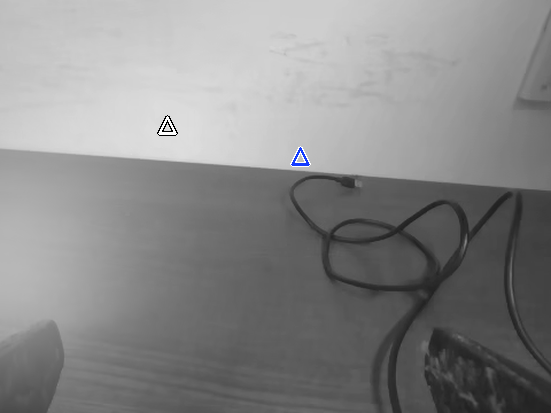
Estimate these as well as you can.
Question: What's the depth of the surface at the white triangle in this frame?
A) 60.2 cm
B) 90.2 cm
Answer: A) 60.2 cm

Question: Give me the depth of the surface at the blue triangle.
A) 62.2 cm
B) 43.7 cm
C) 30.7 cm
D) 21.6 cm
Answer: A) 62.2 cm

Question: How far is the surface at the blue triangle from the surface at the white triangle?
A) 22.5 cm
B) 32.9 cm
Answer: A) 22.5 cm

